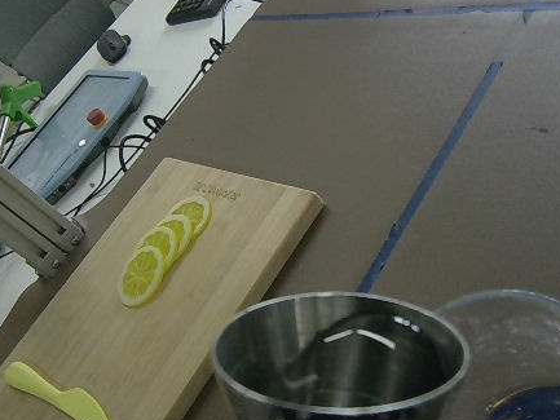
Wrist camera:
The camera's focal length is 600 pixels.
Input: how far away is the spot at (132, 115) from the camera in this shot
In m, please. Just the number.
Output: 1.076
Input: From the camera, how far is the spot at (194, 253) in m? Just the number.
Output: 0.558
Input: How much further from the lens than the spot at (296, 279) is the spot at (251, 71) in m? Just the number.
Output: 0.256
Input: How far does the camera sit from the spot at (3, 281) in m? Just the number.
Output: 0.939
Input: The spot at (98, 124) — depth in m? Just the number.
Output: 1.057
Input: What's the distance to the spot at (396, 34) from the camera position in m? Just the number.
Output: 0.640
